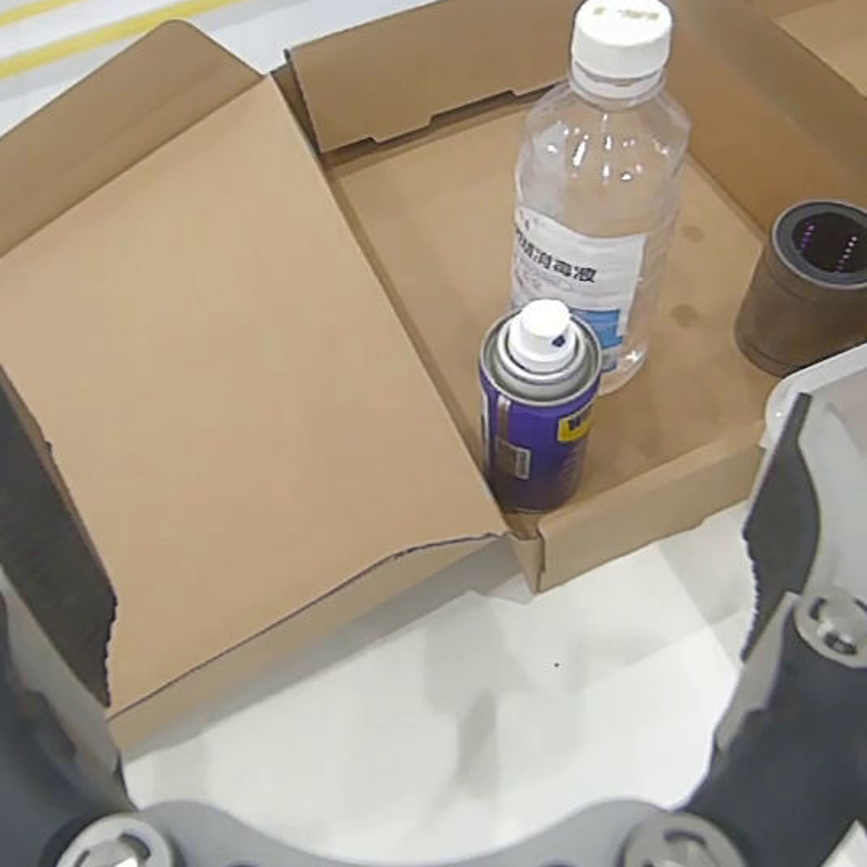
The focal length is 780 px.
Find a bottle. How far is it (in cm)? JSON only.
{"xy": [604, 144], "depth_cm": 26.2}
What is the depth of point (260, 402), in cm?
33.5
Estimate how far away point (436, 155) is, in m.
0.478
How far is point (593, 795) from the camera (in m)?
0.281
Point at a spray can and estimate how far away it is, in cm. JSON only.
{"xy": [540, 362], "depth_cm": 26.4}
